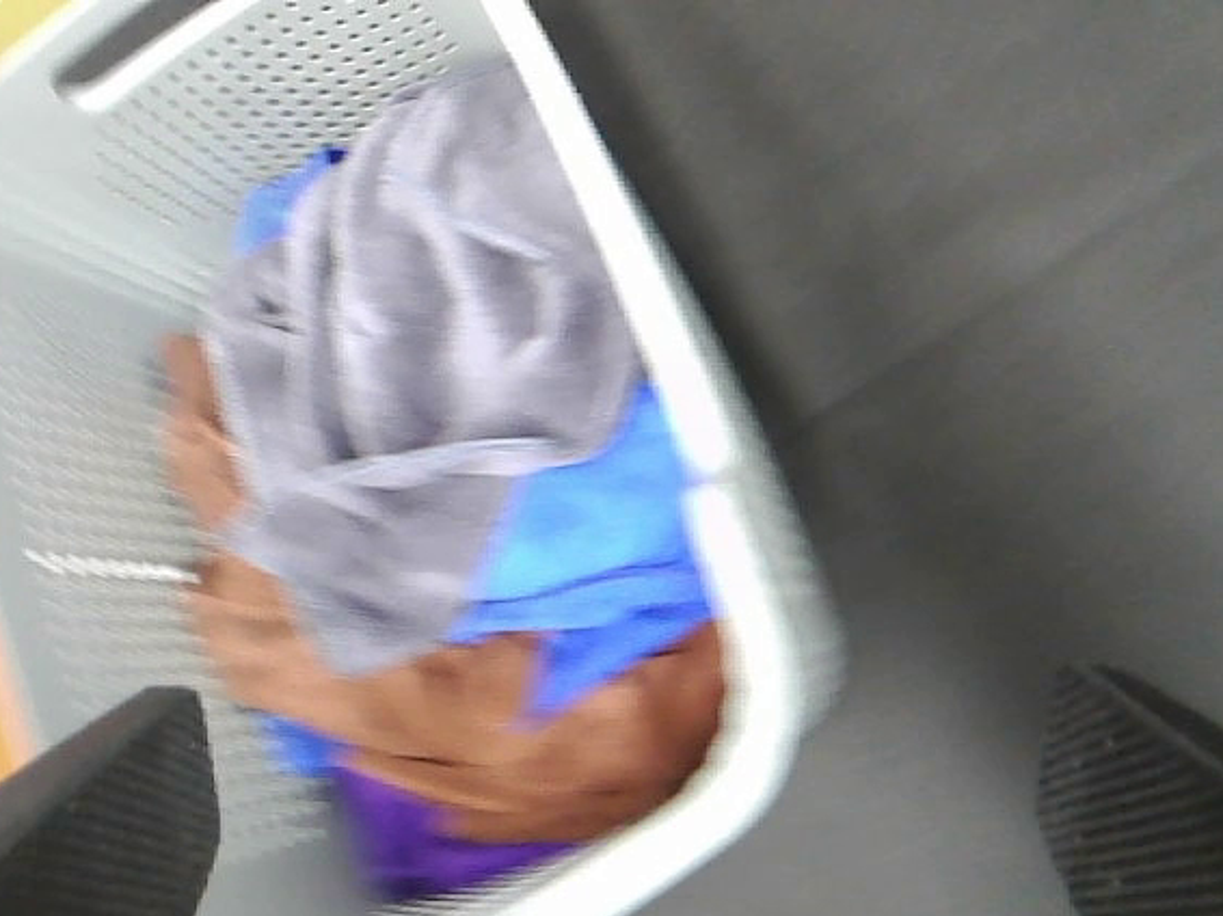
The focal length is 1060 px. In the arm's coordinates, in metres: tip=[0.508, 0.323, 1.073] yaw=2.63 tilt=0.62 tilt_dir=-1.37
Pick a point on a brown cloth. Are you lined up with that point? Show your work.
Brown cloth: pixel (498, 737)
Going straight down, the gripper lands at: (959, 628)
Gap right in the image: about -0.164 m
Gap up in the image: about -0.044 m
Image right, in the arm's axes = (cos(yaw), sin(yaw)) = (cos(2.63), sin(2.63)) = (-0.872, 0.490)
Image up, in the arm's axes = (-sin(yaw), cos(yaw)) = (-0.490, -0.872)
Move = gap right * image right + gap up * image up = -0.164 * (-0.872, 0.490) + (-0.044) * (-0.490, -0.872) = (0.165, -0.042) m
Goal = tip + move = (0.508, 0.323) + (0.165, -0.042) = (0.673, 0.281) m
Length of the move = sqrt(0.165^2 + (-0.042)^2) = 0.170 m
Lined up (within 0.02 m)? 0.170 >= 0.02, so no
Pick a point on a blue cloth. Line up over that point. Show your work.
Blue cloth: pixel (593, 530)
Going straight down, the gripper lands at: (959, 628)
Gap right in the image: about -0.133 m
Gap up in the image: about 0.037 m
Image right, in the arm's axes = (cos(yaw), sin(yaw)) = (cos(2.63), sin(2.63)) = (-0.872, 0.490)
Image up, in the arm's axes = (-sin(yaw), cos(yaw)) = (-0.490, -0.872)
Move = gap right * image right + gap up * image up = -0.133 * (-0.872, 0.490) + 0.037 * (-0.490, -0.872) = (0.098, -0.097) m
Goal = tip + move = (0.508, 0.323) + (0.098, -0.097) = (0.606, 0.226) m
Length of the move = sqrt(0.098^2 + (-0.097)^2) = 0.138 m
Lined up already (within 0.02 m)? 0.138 >= 0.02, so no
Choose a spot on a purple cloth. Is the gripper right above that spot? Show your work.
Purple cloth: pixel (441, 845)
Going straight down, the gripper lands at: (959, 628)
Gap right in the image: about -0.200 m
Gap up in the image: about -0.093 m
Image right, in the arm's axes = (cos(yaw), sin(yaw)) = (cos(2.63), sin(2.63)) = (-0.872, 0.490)
Image up, in the arm's axes = (-sin(yaw), cos(yaw)) = (-0.490, -0.872)
Move = gap right * image right + gap up * image up = -0.200 * (-0.872, 0.490) + (-0.093) * (-0.490, -0.872) = (0.220, -0.017) m
Goal = tip + move = (0.508, 0.323) + (0.220, -0.017) = (0.728, 0.306) m
Length of the move = sqrt(0.220^2 + (-0.017)^2) = 0.221 m
Lined up (within 0.02 m)? 0.221 >= 0.02, so no
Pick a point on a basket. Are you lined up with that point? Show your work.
Basket: pixel (765, 627)
Going straight down, the gripper lands at: (959, 628)
Gap right in the image: about -0.024 m
Gap up in the image: about 0.007 m
Image right, in the arm's axes = (cos(yaw), sin(yaw)) = (cos(2.63), sin(2.63)) = (-0.872, 0.490)
Image up, in the arm's axes = (-sin(yaw), cos(yaw)) = (-0.490, -0.872)
Move = gap right * image right + gap up * image up = -0.024 * (-0.872, 0.490) + 0.007 * (-0.490, -0.872) = (0.017, -0.018) m
Goal = tip + move = (0.508, 0.323) + (0.017, -0.018) = (0.525, 0.305) m
Length of the move = sqrt(0.017^2 + (-0.018)^2) = 0.025 m
Lined up (within 0.02 m)? 0.025 >= 0.02, so no
